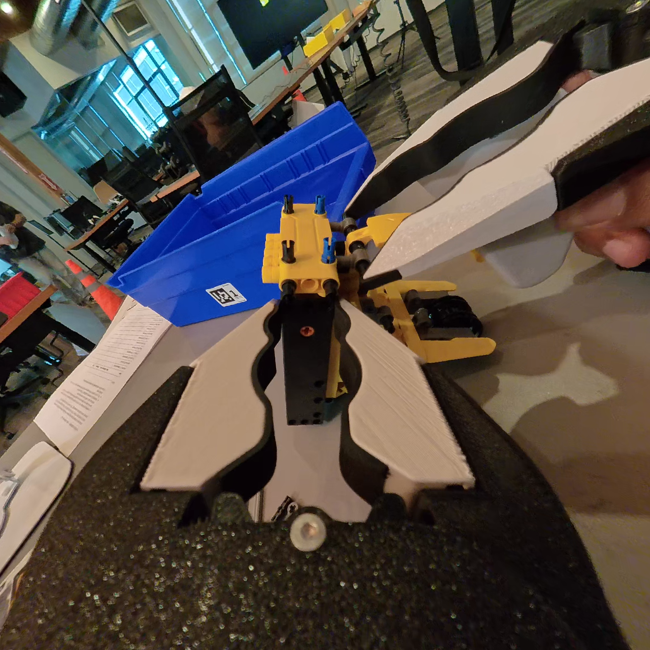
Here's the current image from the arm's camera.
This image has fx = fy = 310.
Work out whether pixel column 191, row 419 or the cross-wise yellow block at column 306, row 246 is the more distant one. -> the cross-wise yellow block at column 306, row 246
I want to know how far the black beam at column 305, row 364 is from the camera. I need it in cm. -> 15.1 cm
how far the black beam at column 305, row 364 from the cross-wise yellow block at column 306, row 246
I need it in cm. -> 5.6 cm
Say the depth of pixel column 405, row 289. I need it in cm. -> 18.8 cm
Does pixel column 28, row 392 sit beyond the 600 cm mark from the camera? True or false? -> false
Assess if pixel column 171, row 588 is at a larger distance from the camera than pixel column 582, row 410. True or false? -> false
